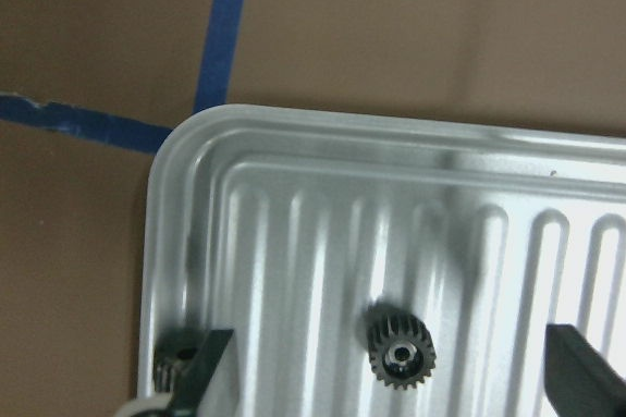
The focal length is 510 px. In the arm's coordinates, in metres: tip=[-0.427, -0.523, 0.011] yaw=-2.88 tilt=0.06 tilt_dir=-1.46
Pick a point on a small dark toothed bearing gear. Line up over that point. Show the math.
Small dark toothed bearing gear: at (400, 345)
Where the gripper would land: (387, 333)
Error right in the picture ≈ 0.005 m
Error up in the picture ≈ -0.004 m
Picture right, in the arm's axes = (cos(yaw), sin(yaw)) = (cos(-2.88), sin(-2.88)) = (-0.966, -0.259)
Picture up, in the arm's axes = (-sin(yaw), cos(yaw)) = (0.259, -0.966)
Move = error right × picture right + error up × picture up = 0.005 × (-0.966, -0.259) + (-0.004) × (0.259, -0.966) = (-0.006, 0.003) m
New position = tip + move = (-0.427, -0.523) + (-0.006, 0.003) = (-0.433, -0.520) m
Distance to move = √((-0.006)² + 0.003²) = 0.007 m
Lined up to begin with (within 0.02 m)? 0.007 < 0.02, so yes
